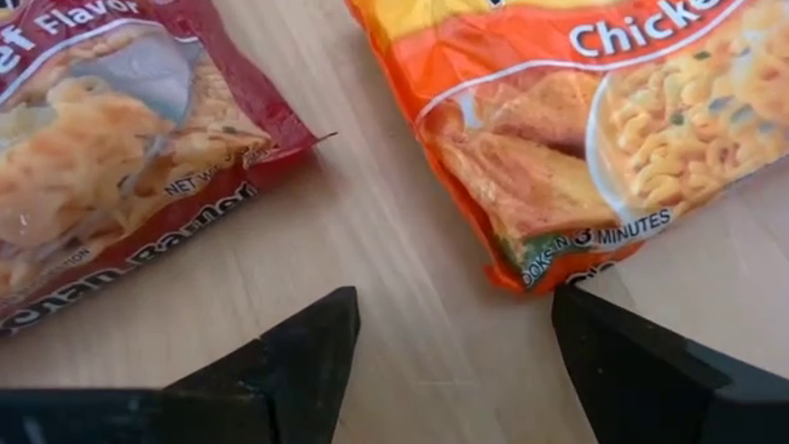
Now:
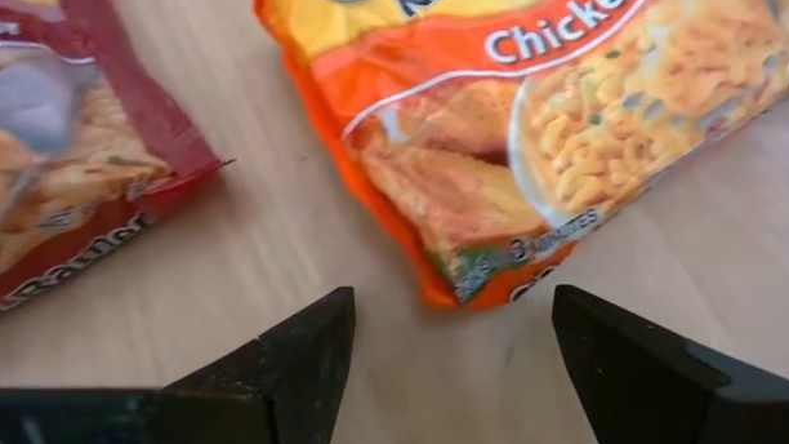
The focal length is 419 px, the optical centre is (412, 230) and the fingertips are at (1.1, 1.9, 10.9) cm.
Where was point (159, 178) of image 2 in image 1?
[267, 149]
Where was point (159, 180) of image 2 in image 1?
[267, 150]
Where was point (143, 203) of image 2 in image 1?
[251, 173]
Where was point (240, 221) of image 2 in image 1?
[335, 196]
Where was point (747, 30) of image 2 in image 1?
out of view
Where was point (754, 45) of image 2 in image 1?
out of view
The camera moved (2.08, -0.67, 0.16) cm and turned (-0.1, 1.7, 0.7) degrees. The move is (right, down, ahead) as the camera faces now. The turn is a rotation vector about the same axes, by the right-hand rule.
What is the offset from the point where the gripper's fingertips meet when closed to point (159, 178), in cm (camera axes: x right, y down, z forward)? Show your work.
Match in image 1: (267, 149)
Lens distortion: small
With the camera's turn undone = (267, 149) rotated by (0.1, -1.7, -0.7) degrees = (252, 149)
Shift in x = 252 - 159 = 93 px
Pixels from centre = 252 - 412 = -160 px
Depth = (focal length * move right - pixels from centre * move ahead) / shift = (419 * 2.08 - (-160) * 0.16) / 93 = (871.52 - (-25.6)) / 93 = 897.12 / 93 = 9.6 cm
Right of the camera = (x - centre x) * depth / focal length = (159 - 412) * 9.6 / 419 = -5.8 cm
Down from the camera = (y - centre y) * depth / focal length = (178 - 230) * 9.6 / 419 = -1.2 cm
From the fingertips = (right, down, depth) - fingertips = (-5.8, -1.2, 9.6) - (1.1, 1.9, 10.9) = (-6.9, -3.1, -1.3) cm
Between the fingers? no
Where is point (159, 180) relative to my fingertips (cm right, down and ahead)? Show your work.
Match in image 1: (267, 150)
Lens distortion: small
With the camera's turn undone = (267, 150) rotated by (0.1, -1.7, -0.7) degrees = (252, 150)
Shift in x = 252 - 159 = 93 px
Pixels from centre = 252 - 412 = -160 px
Depth = (focal length * move right - pixels from centre * move ahead) / shift = (419 * 2.08 - (-160) * 0.16) / 93 = (871.52 - (-25.6)) / 93 = 897.12 / 93 = 9.6 cm
Right of the camera = (x - centre x) * depth / focal length = (159 - 412) * 9.6 / 419 = -5.8 cm
Down from the camera = (y - centre y) * depth / focal length = (180 - 230) * 9.6 / 419 = -1.1 cm
From the fingertips = (right, down, depth) - fingertips = (-5.8, -1.1, 9.6) - (1.1, 1.9, 10.9) = (-6.9, -3.0, -1.3) cm
Between the fingers? no
